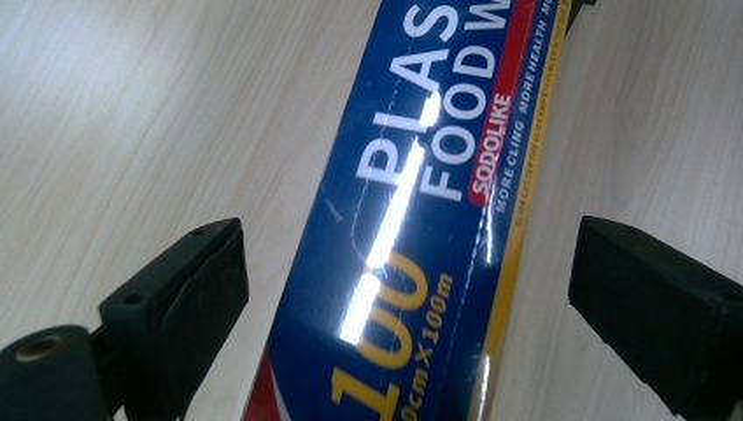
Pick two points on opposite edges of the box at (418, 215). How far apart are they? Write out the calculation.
Real size ≈ 4.8 cm
Edges: (319, 184), (517, 247)
Size in the image = √((517 - 319)² + (247 - 184)²) = 208 px
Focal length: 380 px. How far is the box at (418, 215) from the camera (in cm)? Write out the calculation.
Depth = focal length · real size / size in the image = 380 · 4.8 / 208 = 8.8 cm
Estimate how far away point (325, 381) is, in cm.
8.1
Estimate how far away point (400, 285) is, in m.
0.08
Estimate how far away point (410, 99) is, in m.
0.09
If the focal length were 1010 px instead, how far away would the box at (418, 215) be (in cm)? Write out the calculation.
Depth = focal length · real size / size in the image = 1010 · 4.8 / 208 = 23.3 cm
